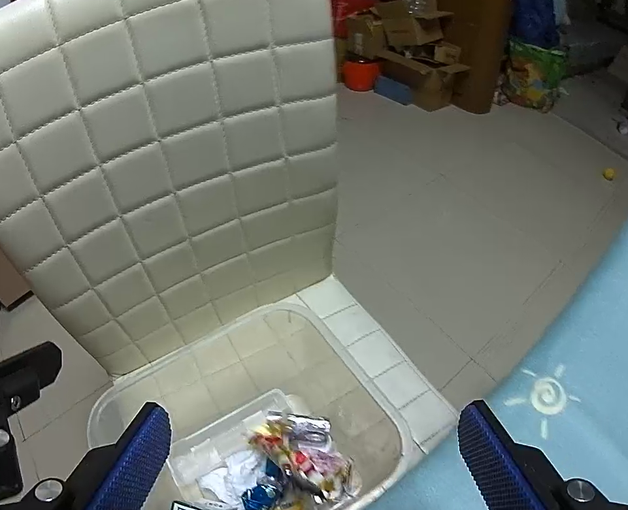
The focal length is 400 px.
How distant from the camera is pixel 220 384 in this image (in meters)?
0.488

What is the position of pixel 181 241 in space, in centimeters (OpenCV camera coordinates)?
(-15.1, -1.8, 44.6)

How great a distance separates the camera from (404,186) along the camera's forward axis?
60.02 inches

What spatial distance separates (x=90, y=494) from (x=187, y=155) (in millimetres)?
363

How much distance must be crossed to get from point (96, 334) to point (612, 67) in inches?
181.43

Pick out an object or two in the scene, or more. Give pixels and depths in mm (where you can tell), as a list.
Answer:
- yellow ball [608, 174]: 1655 mm
- cream quilted chair [157, 147]: 363 mm
- clear plastic bin [380, 415]
- blue tablecloth [608, 409]: 184 mm

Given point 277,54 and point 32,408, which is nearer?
point 277,54

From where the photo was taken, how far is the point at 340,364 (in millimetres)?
372

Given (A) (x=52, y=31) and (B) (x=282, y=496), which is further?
(B) (x=282, y=496)

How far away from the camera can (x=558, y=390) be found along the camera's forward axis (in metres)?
0.196

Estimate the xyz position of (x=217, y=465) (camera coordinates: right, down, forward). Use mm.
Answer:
(-119, 253, 433)

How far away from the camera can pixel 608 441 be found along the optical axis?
171mm

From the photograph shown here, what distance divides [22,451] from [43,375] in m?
1.126

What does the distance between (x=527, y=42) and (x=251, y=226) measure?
231.4 cm

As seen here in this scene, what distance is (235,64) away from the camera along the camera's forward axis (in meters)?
0.349

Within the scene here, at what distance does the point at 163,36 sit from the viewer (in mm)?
304

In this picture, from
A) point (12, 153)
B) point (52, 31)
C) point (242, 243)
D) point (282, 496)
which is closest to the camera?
point (52, 31)

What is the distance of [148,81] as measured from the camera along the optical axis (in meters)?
0.321
